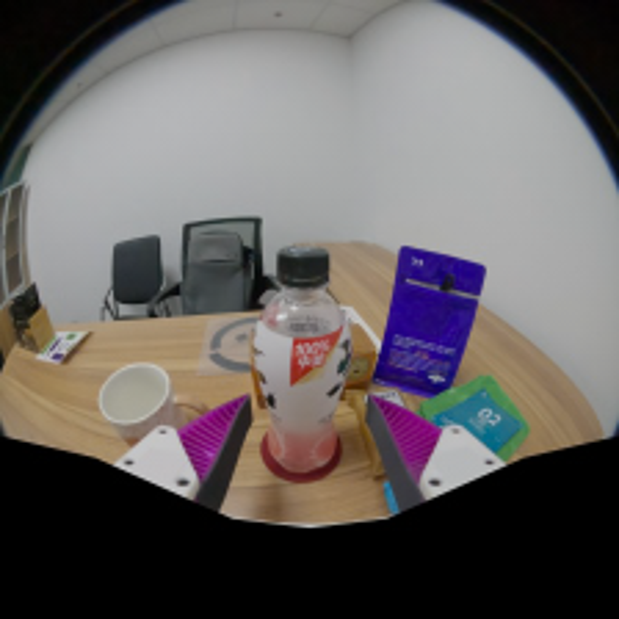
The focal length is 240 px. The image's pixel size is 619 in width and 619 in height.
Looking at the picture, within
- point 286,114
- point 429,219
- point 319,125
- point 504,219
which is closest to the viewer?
point 504,219

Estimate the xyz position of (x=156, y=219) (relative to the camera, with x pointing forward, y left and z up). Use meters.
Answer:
(1.258, 1.001, 0.579)

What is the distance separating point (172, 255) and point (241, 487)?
1559mm

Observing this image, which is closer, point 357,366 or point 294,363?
point 294,363

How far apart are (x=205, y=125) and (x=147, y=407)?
5.263 ft

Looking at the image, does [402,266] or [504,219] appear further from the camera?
[504,219]

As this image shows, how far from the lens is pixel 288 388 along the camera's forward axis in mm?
137

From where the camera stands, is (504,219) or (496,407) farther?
(504,219)

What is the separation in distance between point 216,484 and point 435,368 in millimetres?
307

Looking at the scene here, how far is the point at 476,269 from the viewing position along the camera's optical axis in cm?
24.4

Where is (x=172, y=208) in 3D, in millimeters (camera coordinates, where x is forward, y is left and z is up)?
(1263, 876, 638)

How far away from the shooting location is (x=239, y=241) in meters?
1.008

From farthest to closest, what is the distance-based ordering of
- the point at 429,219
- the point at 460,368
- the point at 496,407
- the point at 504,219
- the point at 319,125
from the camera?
the point at 319,125, the point at 429,219, the point at 504,219, the point at 460,368, the point at 496,407

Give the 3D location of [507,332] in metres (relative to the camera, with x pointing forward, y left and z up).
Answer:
(0.459, -0.504, -0.062)

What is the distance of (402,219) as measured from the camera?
40.41 inches

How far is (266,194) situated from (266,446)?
145.1cm

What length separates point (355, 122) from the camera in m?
1.244

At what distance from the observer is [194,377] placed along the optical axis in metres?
0.330

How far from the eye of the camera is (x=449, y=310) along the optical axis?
0.274 metres

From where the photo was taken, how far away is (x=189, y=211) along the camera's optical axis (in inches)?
51.28

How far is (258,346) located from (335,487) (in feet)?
0.566

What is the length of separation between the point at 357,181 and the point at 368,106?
1.762 ft

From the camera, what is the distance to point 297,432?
161mm
